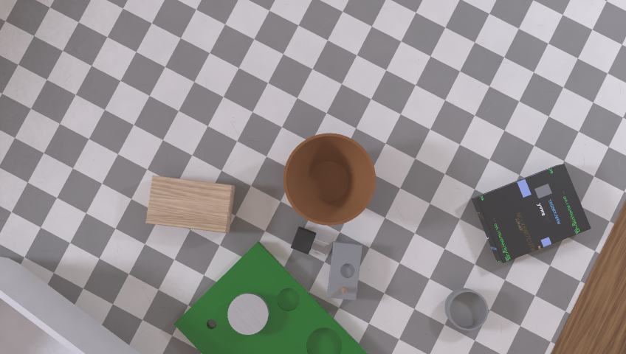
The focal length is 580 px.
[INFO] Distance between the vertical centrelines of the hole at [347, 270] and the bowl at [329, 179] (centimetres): 10.5 centimetres
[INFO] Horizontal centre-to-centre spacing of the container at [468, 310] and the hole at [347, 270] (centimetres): 14.4 centimetres
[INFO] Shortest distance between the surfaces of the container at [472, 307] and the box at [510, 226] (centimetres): 4.3 centimetres
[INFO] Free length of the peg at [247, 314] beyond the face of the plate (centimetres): 1.1 centimetres
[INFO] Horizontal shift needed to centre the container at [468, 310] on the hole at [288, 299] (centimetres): 20.6 centimetres
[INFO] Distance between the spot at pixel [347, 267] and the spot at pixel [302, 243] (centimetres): 5.9 centimetres
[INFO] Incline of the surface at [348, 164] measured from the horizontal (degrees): 61°
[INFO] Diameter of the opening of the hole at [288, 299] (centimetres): 2.6 centimetres
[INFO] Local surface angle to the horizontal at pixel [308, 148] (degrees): 63°
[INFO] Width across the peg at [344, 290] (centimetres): 0.6 centimetres
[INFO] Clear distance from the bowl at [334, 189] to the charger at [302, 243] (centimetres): 2.8 centimetres
